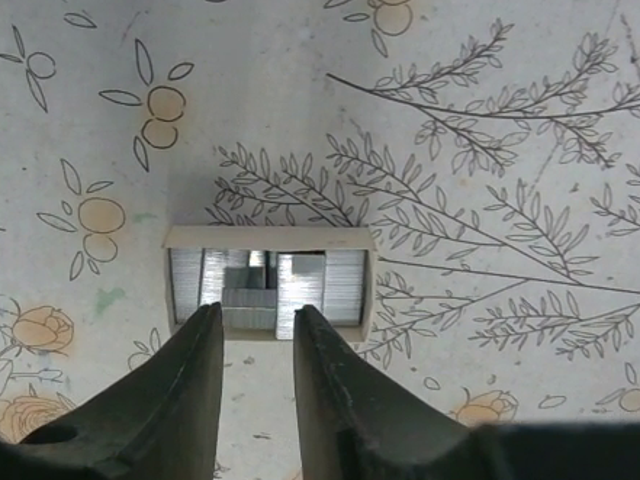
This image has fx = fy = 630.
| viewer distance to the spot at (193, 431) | 0.089 m |
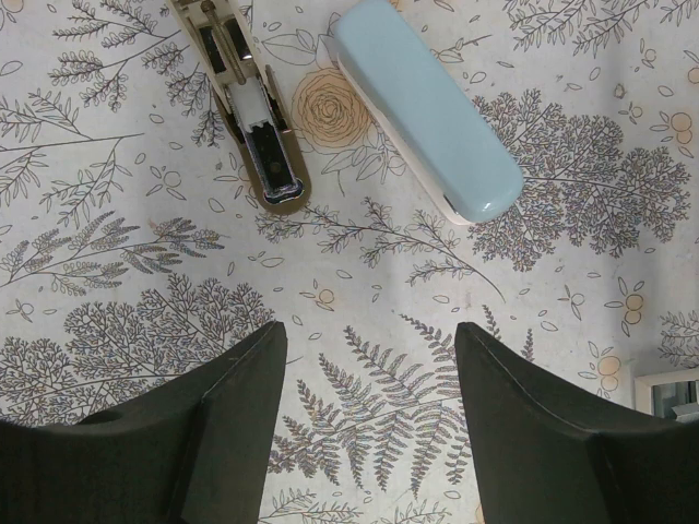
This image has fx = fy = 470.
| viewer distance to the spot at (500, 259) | 0.238 m |
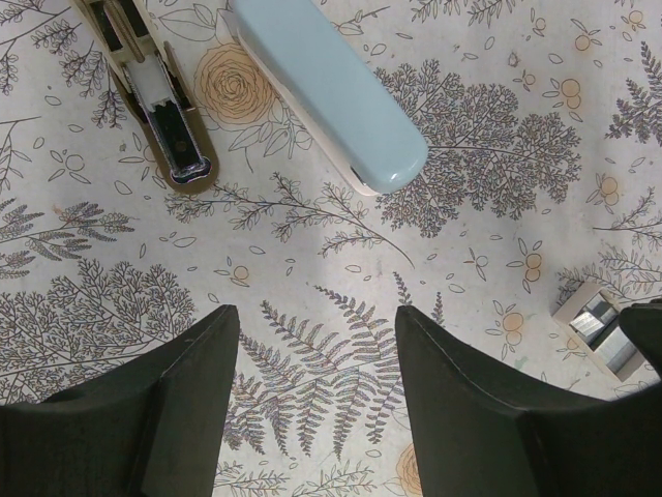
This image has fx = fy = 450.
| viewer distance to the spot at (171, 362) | 0.091 m |
